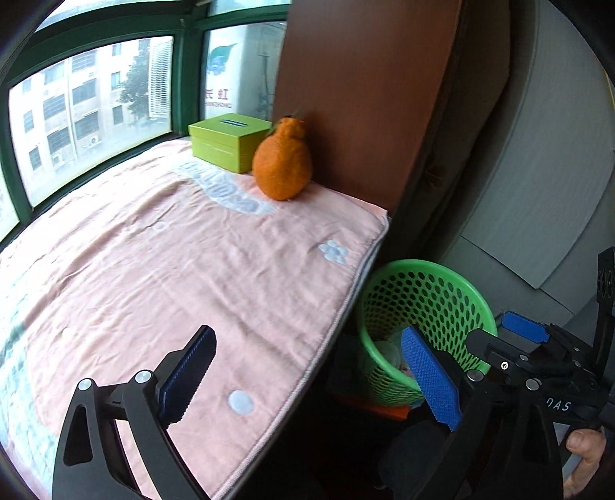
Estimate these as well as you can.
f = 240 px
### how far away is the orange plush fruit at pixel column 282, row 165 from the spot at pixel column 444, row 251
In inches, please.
about 22.4 in

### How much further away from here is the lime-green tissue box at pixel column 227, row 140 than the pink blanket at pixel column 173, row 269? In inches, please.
about 5.8 in

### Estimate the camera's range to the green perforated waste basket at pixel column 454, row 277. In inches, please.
about 16.1 in

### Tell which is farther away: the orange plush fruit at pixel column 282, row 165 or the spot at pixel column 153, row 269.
the orange plush fruit at pixel column 282, row 165

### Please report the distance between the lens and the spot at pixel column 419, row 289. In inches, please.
about 18.2 in

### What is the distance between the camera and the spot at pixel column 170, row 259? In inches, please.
about 11.4 in

